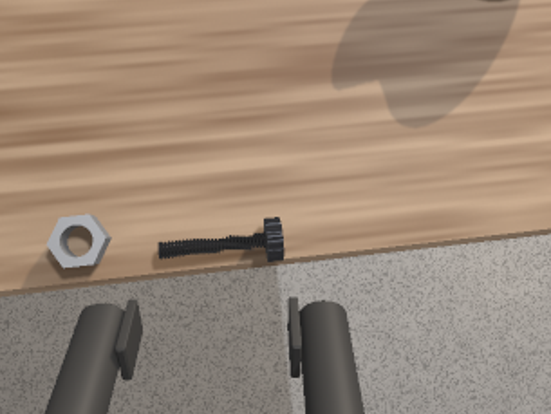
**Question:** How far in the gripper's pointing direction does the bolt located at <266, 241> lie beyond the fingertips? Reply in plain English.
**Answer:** 1.5 inches more.

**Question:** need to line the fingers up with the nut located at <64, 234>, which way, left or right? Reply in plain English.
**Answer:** I'd say left.

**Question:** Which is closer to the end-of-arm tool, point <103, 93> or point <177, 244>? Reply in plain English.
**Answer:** Nearer: point <177, 244>

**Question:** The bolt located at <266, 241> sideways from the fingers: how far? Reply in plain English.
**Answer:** 0.5 inches right to line up with the bolt located at <266, 241>.

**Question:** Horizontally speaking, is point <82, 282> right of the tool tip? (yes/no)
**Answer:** No

